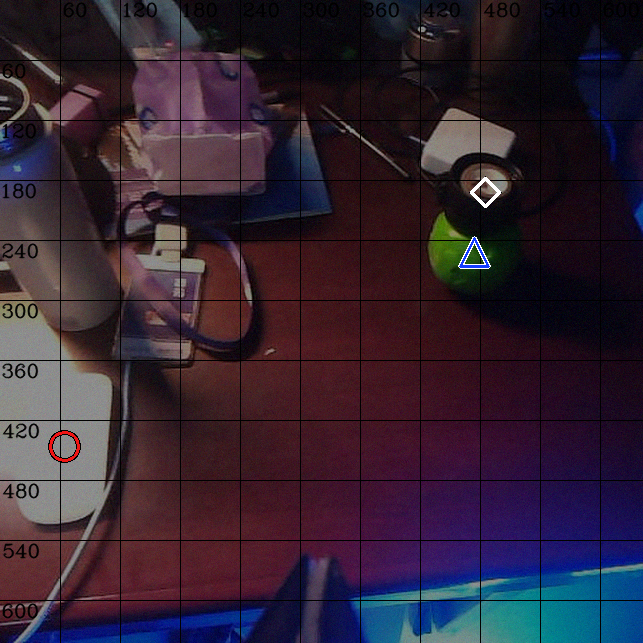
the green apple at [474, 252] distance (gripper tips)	0.43 meters
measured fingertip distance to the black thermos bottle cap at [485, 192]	0.42 meters
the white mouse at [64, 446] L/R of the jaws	left
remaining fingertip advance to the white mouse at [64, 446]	0.27 meters
